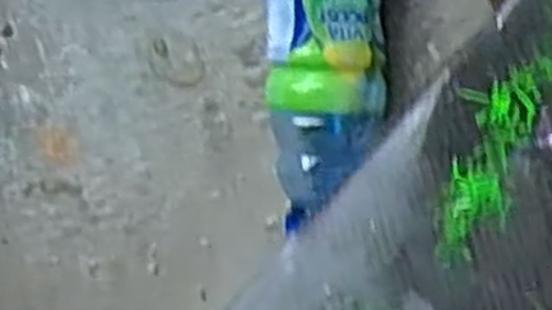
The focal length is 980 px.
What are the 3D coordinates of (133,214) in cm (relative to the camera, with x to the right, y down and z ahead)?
(-8.3, 3.5, 60.2)

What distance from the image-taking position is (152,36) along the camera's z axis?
1.945 feet

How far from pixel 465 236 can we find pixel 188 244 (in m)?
0.37

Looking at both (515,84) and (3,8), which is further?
(3,8)

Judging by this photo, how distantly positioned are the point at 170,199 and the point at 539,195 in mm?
380

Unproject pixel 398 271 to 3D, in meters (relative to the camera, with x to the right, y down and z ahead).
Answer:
(0.029, 0.027, 0.230)

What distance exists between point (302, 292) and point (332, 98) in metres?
0.28

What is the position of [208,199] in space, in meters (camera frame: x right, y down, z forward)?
(-0.039, 0.026, 0.587)

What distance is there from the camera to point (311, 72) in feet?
1.67

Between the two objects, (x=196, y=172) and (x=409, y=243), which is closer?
(x=409, y=243)

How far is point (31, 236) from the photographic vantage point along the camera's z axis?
61.9cm

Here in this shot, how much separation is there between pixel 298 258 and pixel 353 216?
0.054ft

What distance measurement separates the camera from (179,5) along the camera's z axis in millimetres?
587

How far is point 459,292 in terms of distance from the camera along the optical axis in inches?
9.09

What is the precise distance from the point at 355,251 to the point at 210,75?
0.36 meters

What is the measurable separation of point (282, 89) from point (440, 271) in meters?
0.30

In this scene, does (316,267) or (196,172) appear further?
(196,172)

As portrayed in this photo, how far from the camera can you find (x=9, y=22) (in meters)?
0.61

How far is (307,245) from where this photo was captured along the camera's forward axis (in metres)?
0.24

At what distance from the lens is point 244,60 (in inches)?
22.86

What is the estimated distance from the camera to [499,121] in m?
0.23
